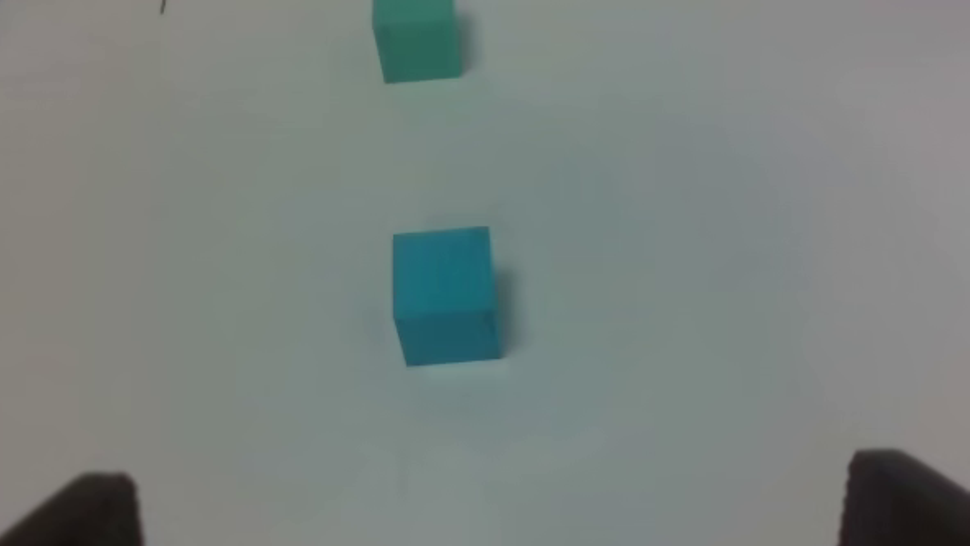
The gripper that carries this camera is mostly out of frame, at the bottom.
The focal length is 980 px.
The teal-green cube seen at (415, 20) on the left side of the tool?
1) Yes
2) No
1
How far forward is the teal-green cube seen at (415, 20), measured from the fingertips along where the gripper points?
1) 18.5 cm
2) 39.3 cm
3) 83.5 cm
2
